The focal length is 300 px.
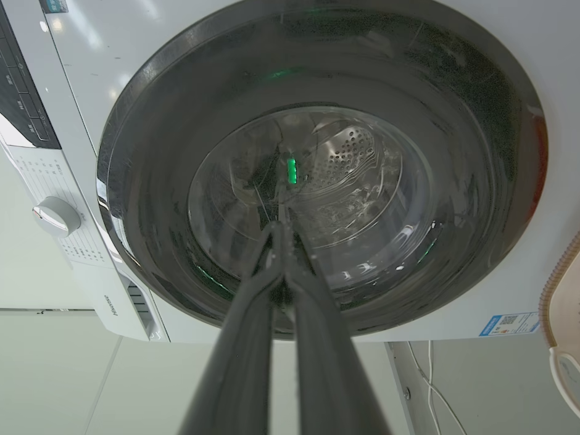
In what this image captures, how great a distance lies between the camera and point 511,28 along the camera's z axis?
11.08 inches

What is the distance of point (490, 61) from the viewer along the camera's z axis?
0.255m

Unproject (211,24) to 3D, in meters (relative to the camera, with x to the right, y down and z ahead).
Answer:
(-0.067, -0.163, 0.251)

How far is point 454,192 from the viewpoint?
1.138 ft

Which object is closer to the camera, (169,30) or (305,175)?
(169,30)

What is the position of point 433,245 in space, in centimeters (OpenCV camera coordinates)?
(18.3, 3.6, 39.8)

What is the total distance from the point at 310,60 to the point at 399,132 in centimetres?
12.0

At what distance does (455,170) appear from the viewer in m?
0.329

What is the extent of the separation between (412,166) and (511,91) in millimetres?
110

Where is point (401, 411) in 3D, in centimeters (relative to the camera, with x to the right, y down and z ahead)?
(44.3, 77.5, 123.0)

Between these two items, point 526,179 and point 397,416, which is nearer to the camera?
point 526,179

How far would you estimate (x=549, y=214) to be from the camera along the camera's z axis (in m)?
0.418

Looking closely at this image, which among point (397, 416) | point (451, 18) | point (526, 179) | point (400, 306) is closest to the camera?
point (451, 18)

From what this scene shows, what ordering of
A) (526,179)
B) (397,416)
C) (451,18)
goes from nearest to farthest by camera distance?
(451,18), (526,179), (397,416)

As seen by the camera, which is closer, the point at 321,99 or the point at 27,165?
the point at 321,99

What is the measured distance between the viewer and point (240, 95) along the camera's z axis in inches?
10.35

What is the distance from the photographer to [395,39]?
237mm

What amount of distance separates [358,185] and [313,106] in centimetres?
16.3

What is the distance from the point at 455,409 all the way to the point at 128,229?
108.3 centimetres

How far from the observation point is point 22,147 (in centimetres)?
36.7

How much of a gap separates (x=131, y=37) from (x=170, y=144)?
99mm

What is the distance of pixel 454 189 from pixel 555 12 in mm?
185

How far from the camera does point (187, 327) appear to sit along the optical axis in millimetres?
545
